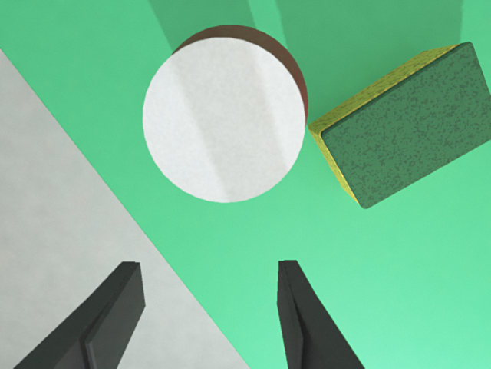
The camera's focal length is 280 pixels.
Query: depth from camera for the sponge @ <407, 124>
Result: About 15.3 centimetres
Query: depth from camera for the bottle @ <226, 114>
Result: About 5.1 centimetres
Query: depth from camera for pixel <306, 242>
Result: About 22.1 centimetres
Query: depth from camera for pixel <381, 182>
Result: About 16.3 centimetres
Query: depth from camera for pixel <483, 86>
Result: About 14.7 centimetres
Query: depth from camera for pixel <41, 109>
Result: About 81.5 centimetres
